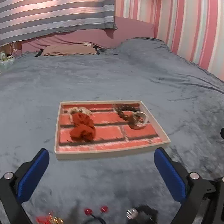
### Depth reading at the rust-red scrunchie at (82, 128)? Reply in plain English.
Maybe 35.0cm.

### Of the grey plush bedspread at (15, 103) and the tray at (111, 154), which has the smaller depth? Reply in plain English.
The tray sits closer.

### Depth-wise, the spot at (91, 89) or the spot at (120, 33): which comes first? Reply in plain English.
The closer one is the spot at (91, 89).

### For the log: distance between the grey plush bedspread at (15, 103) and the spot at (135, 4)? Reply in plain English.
I'd say 213.2cm.

